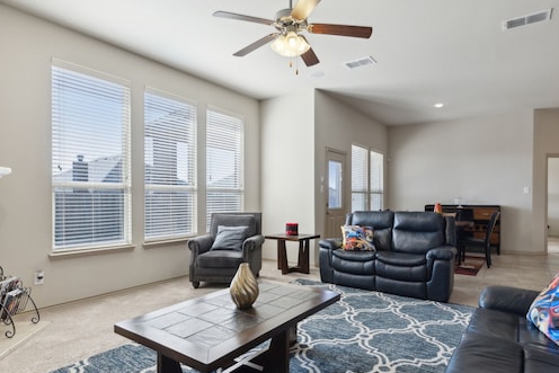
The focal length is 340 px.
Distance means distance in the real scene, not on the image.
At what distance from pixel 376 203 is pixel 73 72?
6798 mm

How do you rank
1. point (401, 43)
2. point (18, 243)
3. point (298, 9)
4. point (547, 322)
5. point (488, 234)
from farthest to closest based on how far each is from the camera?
point (488, 234) > point (401, 43) > point (18, 243) > point (298, 9) > point (547, 322)

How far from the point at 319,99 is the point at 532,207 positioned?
197 inches

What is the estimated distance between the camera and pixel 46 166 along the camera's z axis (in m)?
3.50

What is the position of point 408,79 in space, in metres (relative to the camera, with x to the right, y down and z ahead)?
(2.00, -1.65, 5.29)

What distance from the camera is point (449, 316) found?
319 centimetres

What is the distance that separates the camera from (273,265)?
567cm

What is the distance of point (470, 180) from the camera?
762cm

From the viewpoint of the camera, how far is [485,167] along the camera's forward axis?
744 cm

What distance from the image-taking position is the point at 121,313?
10.7ft

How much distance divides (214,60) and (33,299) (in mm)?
3474

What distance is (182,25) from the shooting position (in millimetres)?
3662

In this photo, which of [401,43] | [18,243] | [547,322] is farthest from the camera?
[401,43]

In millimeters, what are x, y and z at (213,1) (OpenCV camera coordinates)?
(-616, -1719, 3219)

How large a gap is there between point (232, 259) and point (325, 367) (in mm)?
2141

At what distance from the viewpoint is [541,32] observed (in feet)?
12.2

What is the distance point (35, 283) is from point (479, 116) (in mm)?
8455

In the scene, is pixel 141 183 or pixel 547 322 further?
pixel 141 183

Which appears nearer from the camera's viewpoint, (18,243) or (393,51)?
(18,243)

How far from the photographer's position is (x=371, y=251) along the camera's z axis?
4.19 m

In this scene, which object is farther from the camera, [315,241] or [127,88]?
[315,241]

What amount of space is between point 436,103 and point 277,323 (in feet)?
20.1

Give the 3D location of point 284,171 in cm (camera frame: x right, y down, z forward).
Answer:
(9, -25, 597)
